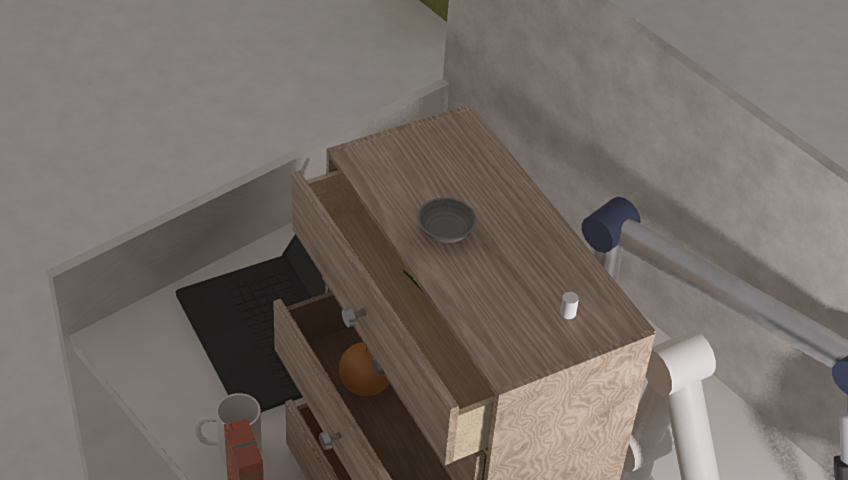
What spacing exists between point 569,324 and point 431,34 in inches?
117.75

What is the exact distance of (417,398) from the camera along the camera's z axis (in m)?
1.951

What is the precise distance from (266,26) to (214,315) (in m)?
2.222

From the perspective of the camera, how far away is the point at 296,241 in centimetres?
284.0

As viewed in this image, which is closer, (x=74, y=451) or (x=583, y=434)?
(x=583, y=434)

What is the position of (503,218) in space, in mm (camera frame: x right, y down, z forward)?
(108, -29, 2075)

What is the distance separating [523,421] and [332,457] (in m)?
0.692

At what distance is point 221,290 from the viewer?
279.8 cm

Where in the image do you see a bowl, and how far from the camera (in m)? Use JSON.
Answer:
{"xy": [446, 219], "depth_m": 2.063}

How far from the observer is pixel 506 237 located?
2.050 m

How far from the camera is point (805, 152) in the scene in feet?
7.561

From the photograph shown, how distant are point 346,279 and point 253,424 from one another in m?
0.508

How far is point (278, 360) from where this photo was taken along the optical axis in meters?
2.690

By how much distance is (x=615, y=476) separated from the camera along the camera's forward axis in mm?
2154

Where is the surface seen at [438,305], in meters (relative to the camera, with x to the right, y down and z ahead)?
(0.019, 0.084, 1.958)

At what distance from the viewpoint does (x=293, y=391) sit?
2.643 metres

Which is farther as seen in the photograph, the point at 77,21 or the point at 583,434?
the point at 77,21

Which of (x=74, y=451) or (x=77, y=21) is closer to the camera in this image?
(x=74, y=451)
